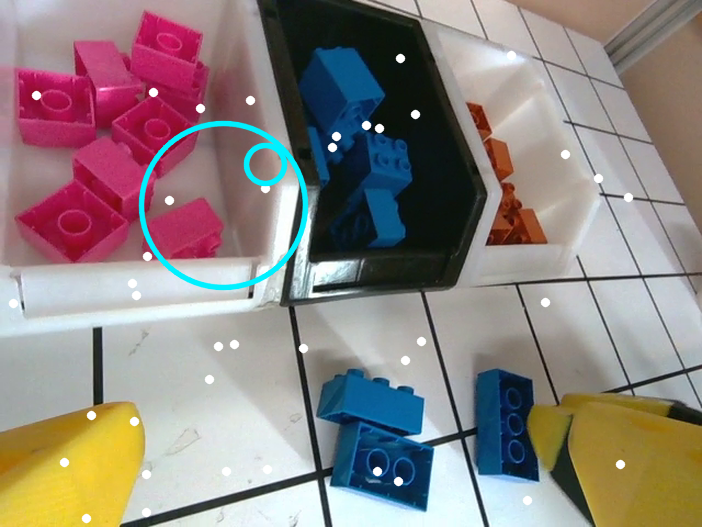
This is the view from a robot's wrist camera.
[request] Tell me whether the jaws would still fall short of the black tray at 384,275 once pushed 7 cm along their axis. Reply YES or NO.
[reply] YES
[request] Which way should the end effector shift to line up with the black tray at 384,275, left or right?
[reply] right
